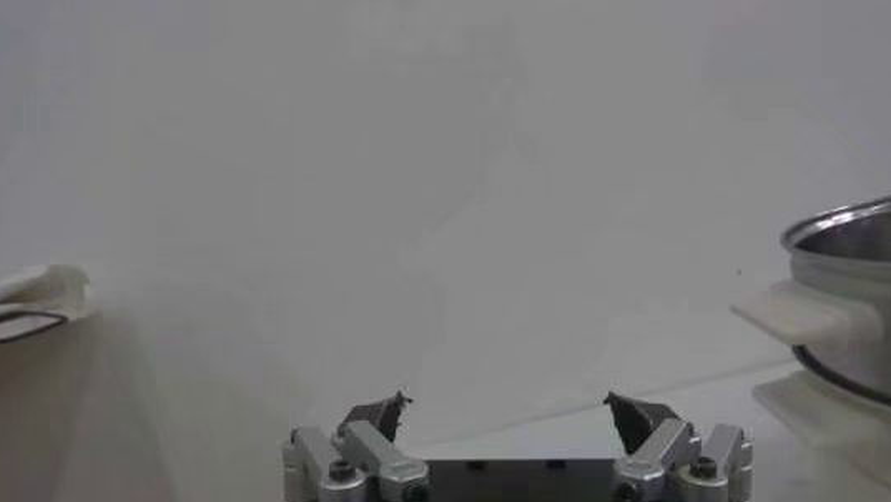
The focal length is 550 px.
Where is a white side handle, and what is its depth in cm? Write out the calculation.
Pixel: (805, 316)
Edge pixels: (749, 300), (878, 338)
Size in the image = sqrt((878 - 749)**2 + (338 - 300)**2) = 134 px
Real size ~ 7.2 cm
Depth = focal length * real size / size in the image = 550 * 7.2 / 134 = 29.6 cm
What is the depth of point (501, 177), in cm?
63.1
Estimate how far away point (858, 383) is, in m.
0.29
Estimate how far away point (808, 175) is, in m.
0.65
